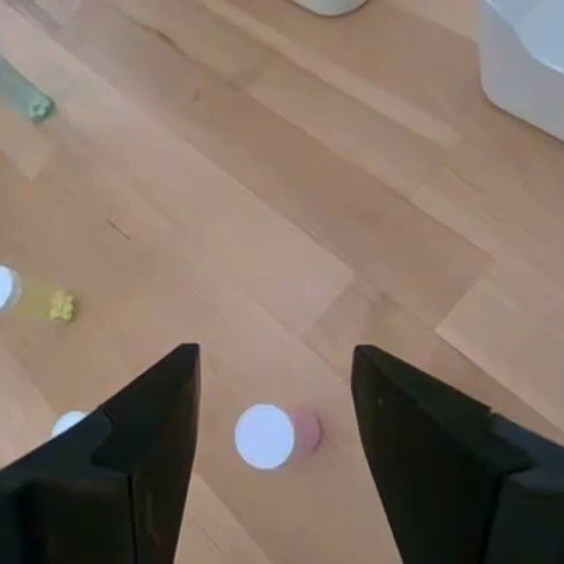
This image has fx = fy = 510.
What's the fingertip-to-target distance if the target is the pink bottle at (x=267, y=436)? Give it in centimeters.
11.1 cm
